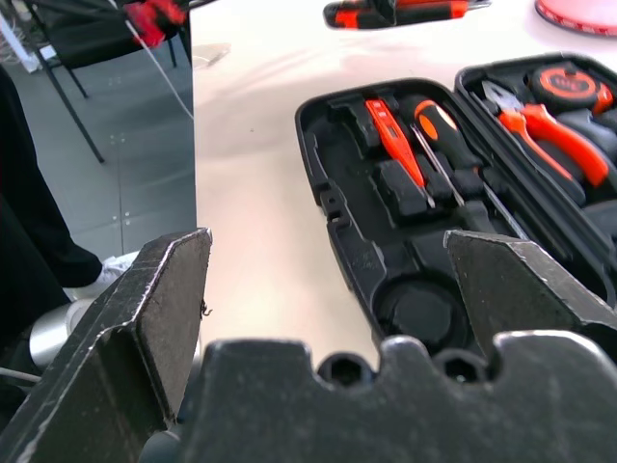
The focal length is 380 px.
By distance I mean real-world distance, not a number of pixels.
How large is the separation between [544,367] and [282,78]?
367mm

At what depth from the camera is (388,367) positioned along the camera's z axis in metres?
0.053

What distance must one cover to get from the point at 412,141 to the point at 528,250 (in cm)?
18.1

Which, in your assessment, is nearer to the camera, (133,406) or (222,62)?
(133,406)

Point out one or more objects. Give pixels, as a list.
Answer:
- held knife (404, 11)
- case (336, 211)

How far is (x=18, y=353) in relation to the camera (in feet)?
1.243

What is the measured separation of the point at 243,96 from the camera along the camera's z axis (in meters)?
0.359

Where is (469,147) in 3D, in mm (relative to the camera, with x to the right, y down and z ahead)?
(102, -51, 233)

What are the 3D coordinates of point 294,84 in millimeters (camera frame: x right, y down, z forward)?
(-8, -140, 367)

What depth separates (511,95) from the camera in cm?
25.9

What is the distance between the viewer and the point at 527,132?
0.793 feet

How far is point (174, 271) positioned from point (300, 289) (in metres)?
0.143

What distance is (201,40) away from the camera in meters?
0.433

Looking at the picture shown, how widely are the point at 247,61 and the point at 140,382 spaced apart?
0.395 metres

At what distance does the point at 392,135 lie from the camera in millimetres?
239

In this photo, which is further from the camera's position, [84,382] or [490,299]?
[490,299]

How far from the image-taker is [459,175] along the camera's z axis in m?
0.212

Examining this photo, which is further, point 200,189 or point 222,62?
point 222,62
